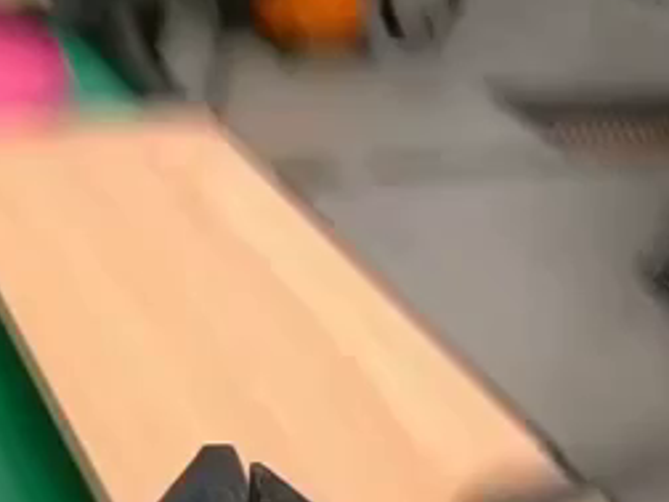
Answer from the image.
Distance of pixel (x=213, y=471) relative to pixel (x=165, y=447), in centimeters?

22.9 centimeters

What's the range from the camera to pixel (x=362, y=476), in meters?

0.337 meters

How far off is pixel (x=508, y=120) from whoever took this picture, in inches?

132.1 inches

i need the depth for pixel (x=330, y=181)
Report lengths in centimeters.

252.9 centimeters

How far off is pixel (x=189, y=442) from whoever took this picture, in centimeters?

31.9 centimeters

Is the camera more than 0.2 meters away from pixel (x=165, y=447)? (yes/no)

Yes

